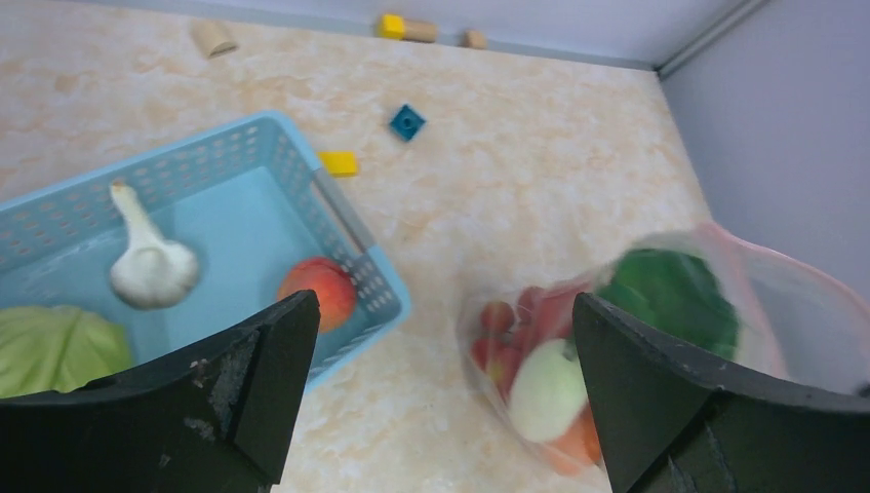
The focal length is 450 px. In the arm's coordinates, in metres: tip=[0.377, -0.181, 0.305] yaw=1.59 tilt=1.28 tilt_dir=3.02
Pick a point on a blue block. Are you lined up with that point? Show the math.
Blue block: pixel (406, 123)
Going straight down, the gripper lands at: (323, 369)
Gap right in the picture ≈ 0.076 m
Gap up in the picture ≈ 0.283 m
Picture right, in the arm's axes = (cos(yaw), sin(yaw)) = (cos(1.59), sin(1.59)) = (-0.019, 1.000)
Picture up, in the arm's axes = (-sin(yaw), cos(yaw)) = (-1.000, -0.019)
Move = gap right × picture right + gap up × picture up = 0.076 × (-0.019, 1.000) + 0.283 × (-1.000, -0.019) = (-0.284, 0.071) m
Goal = tip + move = (0.377, -0.181) + (-0.284, 0.071) = (0.093, -0.110) m
Length of the move = √((-0.284)² + 0.071²) = 0.293 m
Lined up (within 0.02 m)? 0.293 ≥ 0.02, so no
